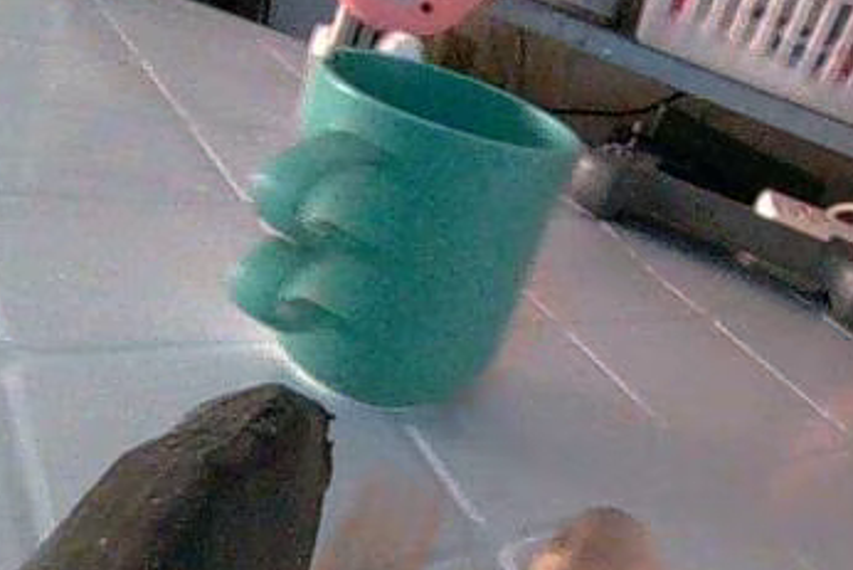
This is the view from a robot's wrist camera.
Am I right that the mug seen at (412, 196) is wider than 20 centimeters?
no
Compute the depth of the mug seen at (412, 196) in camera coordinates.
Somewhere near 26.9 centimeters.
